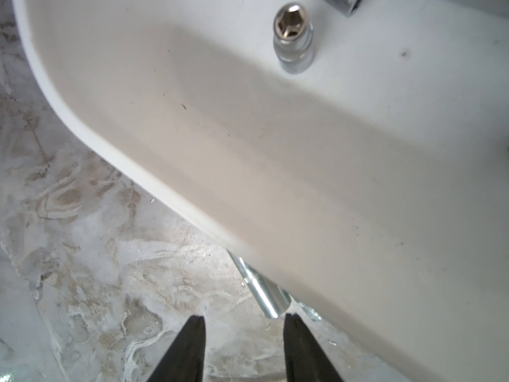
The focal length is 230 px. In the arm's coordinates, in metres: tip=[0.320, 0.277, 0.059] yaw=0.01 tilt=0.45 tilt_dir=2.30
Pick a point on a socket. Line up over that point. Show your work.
Socket: at (259, 289)
Where the gripper would land: (262, 292)
Gap right in the picture ≈ -0.002 m
Gap up in the picture ≈ 0.001 m
Picture right, in the arm's axes = (cos(yaw), sin(yaw)) = (cos(0.01), sin(0.01)) = (1.000, 0.010)
Picture up, in the arm's axes = (-sin(yaw), cos(yaw)) = (-0.010, 1.000)
Move = gap right × picture right + gap up × picture up = -0.002 × (1.000, 0.010) + 0.001 × (-0.010, 1.000) = (-0.002, 0.001) m
Target = tip + move = (0.320, 0.277) + (-0.002, 0.001) = (0.318, 0.278) m
Distance to move = √((-0.002)² + 0.001²) = 0.002 m
Lined up before the move (within 0.02 m)? 0.002 < 0.02, so yes
